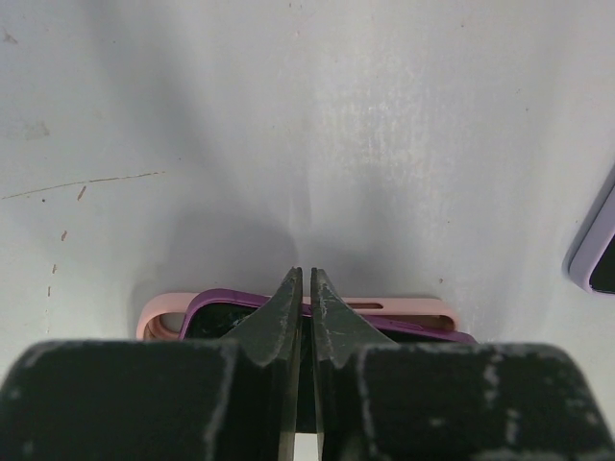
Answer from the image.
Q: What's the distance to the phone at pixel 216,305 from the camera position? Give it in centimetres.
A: 15.3 cm
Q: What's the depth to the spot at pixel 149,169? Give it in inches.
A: 5.4 in
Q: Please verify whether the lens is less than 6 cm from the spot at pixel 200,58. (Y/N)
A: N
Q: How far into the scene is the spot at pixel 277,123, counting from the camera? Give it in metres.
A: 0.140 m
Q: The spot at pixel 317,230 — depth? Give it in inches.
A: 6.4 in
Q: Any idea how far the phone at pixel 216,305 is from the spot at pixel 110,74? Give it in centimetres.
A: 9.2 cm
